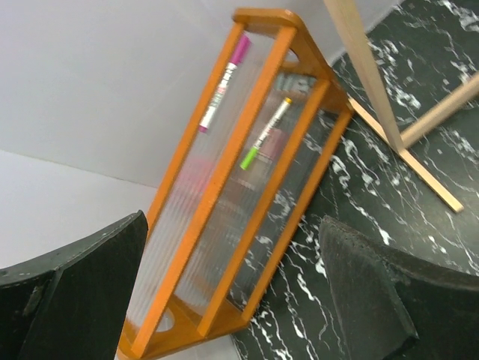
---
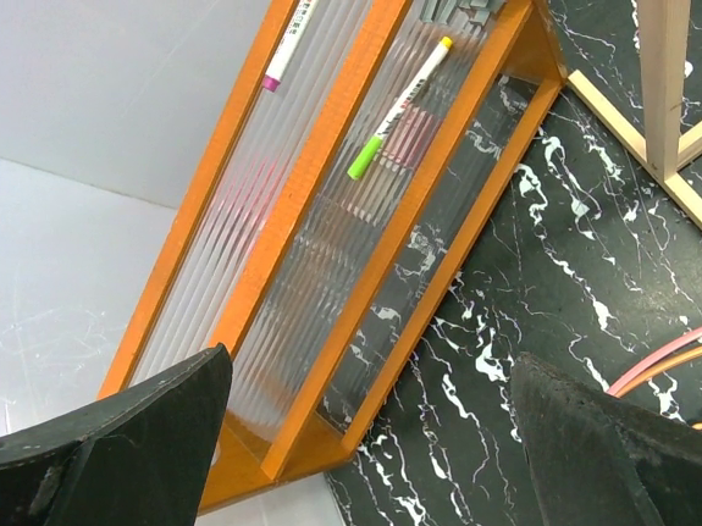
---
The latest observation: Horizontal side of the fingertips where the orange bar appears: left
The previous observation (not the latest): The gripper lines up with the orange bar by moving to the right.
